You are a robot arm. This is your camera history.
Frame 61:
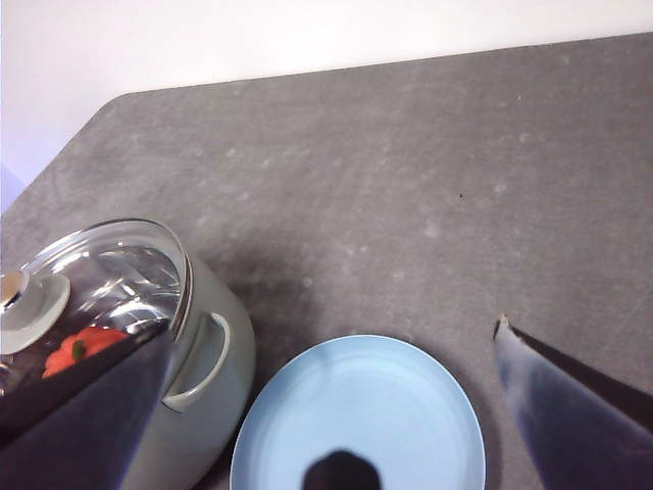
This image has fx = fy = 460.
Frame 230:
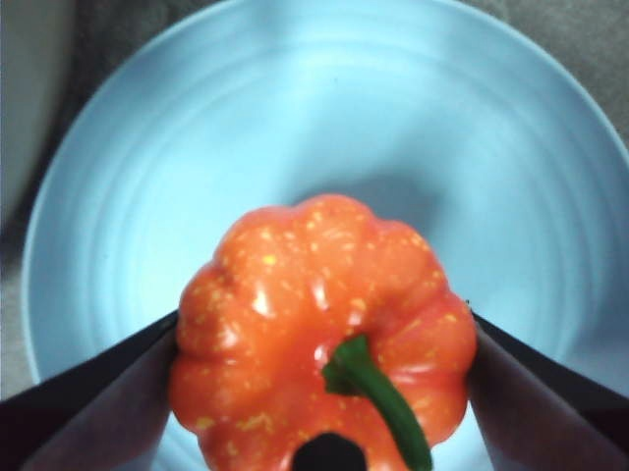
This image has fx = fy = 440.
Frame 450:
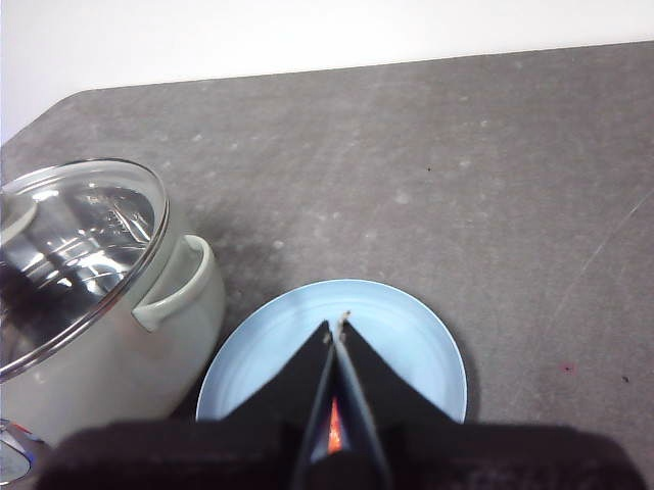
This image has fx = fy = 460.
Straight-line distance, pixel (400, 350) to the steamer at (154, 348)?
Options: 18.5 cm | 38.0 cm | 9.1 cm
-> 18.5 cm
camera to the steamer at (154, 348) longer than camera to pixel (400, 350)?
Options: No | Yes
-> No
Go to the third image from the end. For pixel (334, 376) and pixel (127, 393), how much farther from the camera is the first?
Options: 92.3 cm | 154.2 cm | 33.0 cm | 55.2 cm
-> 33.0 cm
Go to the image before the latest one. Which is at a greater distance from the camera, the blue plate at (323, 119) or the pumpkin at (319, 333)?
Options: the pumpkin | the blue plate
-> the blue plate
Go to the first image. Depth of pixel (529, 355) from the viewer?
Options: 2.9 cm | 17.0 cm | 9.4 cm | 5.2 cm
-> 9.4 cm
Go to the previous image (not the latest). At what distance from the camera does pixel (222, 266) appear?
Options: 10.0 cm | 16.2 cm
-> 10.0 cm
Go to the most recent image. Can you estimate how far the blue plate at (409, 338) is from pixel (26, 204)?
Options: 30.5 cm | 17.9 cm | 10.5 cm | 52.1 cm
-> 30.5 cm
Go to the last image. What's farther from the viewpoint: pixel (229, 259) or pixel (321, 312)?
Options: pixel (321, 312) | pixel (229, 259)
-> pixel (229, 259)
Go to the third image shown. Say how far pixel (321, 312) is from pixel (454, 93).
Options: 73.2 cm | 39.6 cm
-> 39.6 cm
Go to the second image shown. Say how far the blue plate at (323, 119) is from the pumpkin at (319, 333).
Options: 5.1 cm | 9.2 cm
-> 9.2 cm
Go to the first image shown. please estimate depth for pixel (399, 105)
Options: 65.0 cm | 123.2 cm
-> 65.0 cm
